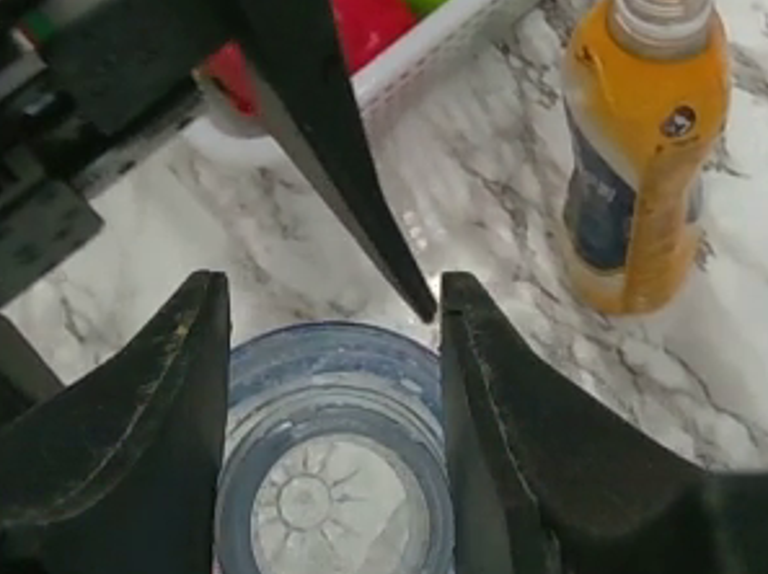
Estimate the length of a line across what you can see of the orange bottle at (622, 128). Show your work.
True size: about 5.4 cm
Edges: (568, 128), (721, 130)
Size in the image = sqrt((721 - 568)^2 + (130 - 128)^2) = 153 px
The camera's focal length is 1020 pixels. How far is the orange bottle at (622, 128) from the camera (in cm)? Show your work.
Depth = focal length * true size / size in the image = 1020 * 5.4 / 153 = 36.0 cm
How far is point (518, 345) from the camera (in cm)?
11.1
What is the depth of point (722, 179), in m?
0.522
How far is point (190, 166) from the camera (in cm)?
57.7
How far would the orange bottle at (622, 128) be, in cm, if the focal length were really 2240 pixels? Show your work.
Depth = focal length * true size / size in the image = 2240 * 5.4 / 153 = 79.1 cm
